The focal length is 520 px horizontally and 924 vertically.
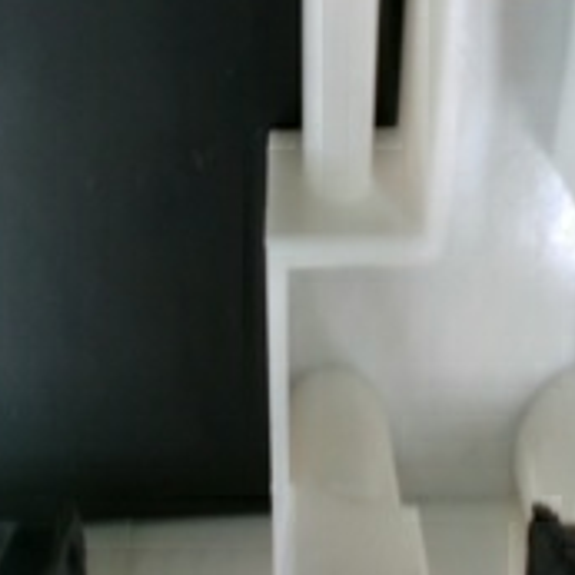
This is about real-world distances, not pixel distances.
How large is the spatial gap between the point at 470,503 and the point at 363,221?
8.1cm

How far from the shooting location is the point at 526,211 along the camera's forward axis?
0.13 m

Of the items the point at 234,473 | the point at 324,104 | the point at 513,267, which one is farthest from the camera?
the point at 234,473

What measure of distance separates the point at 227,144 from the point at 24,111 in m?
0.05

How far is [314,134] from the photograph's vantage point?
4.27 inches

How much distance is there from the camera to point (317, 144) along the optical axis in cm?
10.9

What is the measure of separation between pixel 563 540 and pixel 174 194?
94mm

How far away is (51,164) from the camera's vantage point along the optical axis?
0.13 metres

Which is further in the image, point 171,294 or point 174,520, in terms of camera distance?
point 174,520

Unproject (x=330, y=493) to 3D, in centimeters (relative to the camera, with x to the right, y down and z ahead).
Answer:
(1.0, 2.7, 12.5)

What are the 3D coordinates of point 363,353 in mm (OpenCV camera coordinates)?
(21, 10, 146)

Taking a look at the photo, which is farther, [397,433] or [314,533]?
[397,433]

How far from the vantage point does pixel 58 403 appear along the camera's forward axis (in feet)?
0.50

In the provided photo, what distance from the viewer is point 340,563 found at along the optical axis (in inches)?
4.55

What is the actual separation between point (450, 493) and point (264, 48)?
3.74 inches

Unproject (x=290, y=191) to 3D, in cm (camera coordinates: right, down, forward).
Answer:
(0.1, -1.2, 11.3)

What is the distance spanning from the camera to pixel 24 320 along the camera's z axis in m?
0.14

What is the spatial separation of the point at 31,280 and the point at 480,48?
11.8cm

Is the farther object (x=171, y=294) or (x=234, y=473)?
(x=234, y=473)

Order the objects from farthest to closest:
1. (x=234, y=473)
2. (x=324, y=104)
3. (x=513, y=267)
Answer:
(x=234, y=473)
(x=513, y=267)
(x=324, y=104)

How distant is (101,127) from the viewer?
12.7 cm

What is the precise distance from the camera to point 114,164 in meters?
0.13
